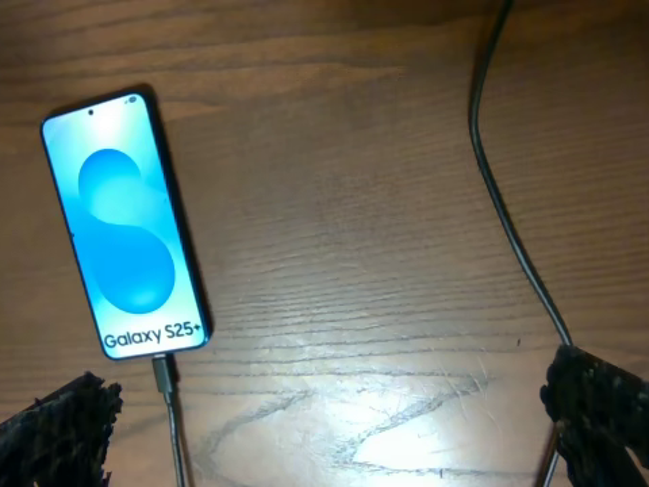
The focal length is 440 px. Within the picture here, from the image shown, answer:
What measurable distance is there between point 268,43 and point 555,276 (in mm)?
208

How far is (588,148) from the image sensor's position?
0.236 meters

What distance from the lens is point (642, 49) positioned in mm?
227

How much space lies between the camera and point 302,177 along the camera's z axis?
25.5 centimetres

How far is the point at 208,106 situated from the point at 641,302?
26.8cm

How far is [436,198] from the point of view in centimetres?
24.9

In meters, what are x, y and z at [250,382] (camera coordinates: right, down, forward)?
(-0.047, 0.088, 0.278)

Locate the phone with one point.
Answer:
(126,244)

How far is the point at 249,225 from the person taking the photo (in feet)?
0.863

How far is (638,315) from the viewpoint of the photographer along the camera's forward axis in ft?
0.807

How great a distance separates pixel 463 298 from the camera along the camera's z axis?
0.838ft

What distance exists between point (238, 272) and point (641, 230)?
0.744 feet

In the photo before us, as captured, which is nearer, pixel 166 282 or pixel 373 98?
pixel 373 98

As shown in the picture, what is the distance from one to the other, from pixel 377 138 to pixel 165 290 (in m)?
0.156

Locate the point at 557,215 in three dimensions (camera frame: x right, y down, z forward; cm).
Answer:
(12.8, -1.5, 24.3)

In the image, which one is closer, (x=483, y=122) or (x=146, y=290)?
(x=483, y=122)

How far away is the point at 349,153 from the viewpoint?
0.822ft
